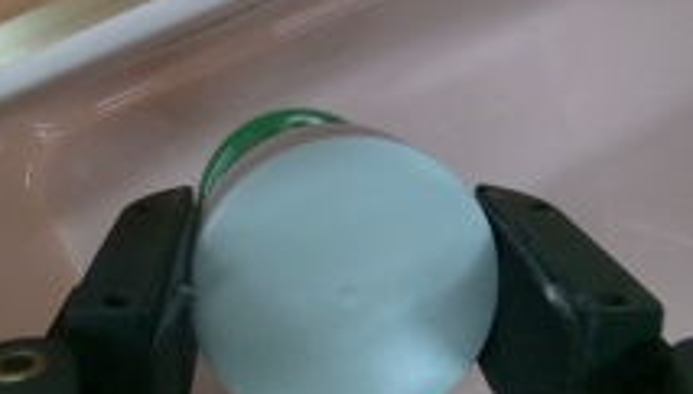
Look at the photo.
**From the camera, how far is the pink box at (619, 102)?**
Its depth is about 211 millimetres.

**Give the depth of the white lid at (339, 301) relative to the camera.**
It's 91 millimetres away.

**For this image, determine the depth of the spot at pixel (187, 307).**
It's about 86 millimetres away.

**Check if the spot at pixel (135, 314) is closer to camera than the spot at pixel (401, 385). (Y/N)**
Y

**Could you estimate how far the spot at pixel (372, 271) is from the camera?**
Approximately 92 millimetres.

